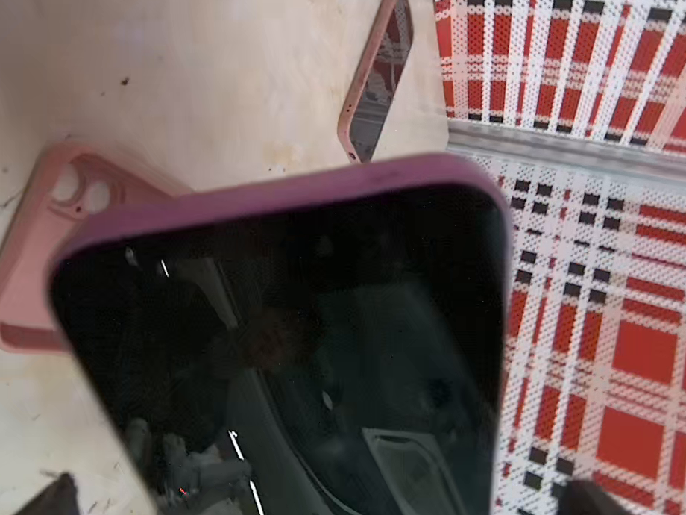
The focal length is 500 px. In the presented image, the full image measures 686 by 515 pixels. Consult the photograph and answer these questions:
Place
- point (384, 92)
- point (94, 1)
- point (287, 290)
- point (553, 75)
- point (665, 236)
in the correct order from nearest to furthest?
point (287, 290) → point (94, 1) → point (384, 92) → point (553, 75) → point (665, 236)

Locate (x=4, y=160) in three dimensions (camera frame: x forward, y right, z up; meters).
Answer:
(0.162, -0.114, 0.031)

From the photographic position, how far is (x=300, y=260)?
7.2 centimetres

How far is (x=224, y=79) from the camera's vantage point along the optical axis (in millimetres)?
256

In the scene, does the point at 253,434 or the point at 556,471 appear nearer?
the point at 253,434

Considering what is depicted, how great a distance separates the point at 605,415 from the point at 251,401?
28.99 inches

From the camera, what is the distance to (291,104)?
32.5 centimetres

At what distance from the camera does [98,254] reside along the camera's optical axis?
0.07 m

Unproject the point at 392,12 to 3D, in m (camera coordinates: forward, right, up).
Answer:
(0.426, 0.042, 0.199)

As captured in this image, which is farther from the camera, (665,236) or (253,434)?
(665,236)

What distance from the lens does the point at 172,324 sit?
75 mm

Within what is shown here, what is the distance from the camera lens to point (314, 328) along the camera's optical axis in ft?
0.26

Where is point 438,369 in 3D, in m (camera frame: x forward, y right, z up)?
(0.089, 0.016, -0.018)

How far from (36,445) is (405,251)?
0.666 ft

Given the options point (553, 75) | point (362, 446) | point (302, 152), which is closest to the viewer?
point (362, 446)

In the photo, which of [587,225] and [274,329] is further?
[587,225]

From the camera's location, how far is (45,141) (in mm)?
174

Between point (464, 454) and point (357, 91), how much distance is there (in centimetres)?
34.1

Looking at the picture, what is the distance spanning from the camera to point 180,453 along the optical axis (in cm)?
9.2

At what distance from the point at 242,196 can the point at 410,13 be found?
45.5 centimetres

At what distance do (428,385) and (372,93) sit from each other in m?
0.37

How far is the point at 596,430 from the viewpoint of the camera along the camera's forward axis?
2.301 ft
